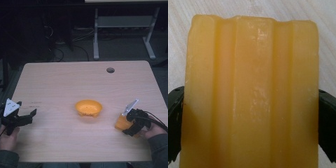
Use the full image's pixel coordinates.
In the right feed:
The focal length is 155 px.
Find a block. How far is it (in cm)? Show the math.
Position in the image: (252, 61)
Edge pixels: (184, 91), (317, 92)
Size in pixels = sqrt((317 - 184)**2 + (92 - 91)**2) = 133 px
True size ~ 6.6 cm
Depth = focal length * true size / size in pixels = 155 * 6.6 / 133 = 7.7 cm
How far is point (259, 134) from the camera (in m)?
0.073
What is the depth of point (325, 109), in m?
0.075
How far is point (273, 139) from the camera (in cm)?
7.3
